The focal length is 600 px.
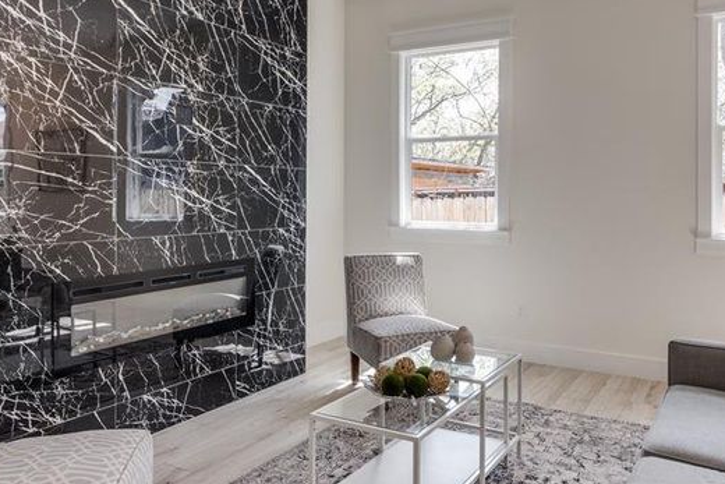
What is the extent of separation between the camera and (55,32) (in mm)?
2784

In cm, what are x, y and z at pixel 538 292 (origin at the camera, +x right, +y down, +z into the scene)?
(131, 37, 438)

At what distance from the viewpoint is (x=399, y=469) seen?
249 cm

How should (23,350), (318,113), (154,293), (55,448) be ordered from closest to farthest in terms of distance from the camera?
(55,448)
(23,350)
(154,293)
(318,113)

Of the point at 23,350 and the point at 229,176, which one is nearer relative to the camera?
the point at 23,350

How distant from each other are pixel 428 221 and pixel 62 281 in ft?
9.33

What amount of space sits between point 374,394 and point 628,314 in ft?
7.85

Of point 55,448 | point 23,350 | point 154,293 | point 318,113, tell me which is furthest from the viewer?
point 318,113

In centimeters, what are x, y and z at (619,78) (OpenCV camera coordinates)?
(176, -112, 395)

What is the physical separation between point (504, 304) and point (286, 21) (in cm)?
256

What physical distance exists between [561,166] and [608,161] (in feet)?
1.09

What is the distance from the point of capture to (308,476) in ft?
7.23

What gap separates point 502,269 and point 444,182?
0.87m

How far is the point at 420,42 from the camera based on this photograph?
4772 mm

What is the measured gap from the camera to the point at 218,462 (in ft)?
9.66

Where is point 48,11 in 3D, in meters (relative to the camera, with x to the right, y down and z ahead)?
(-1.38, -1.02, 2.75)

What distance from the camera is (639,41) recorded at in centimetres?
387

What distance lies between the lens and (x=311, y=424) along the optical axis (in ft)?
7.22

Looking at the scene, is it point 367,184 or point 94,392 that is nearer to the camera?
point 94,392

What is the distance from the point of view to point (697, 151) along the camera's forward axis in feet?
12.2

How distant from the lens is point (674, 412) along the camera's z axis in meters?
2.23

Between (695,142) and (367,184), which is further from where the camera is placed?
(367,184)

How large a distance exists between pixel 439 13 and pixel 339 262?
7.35 feet
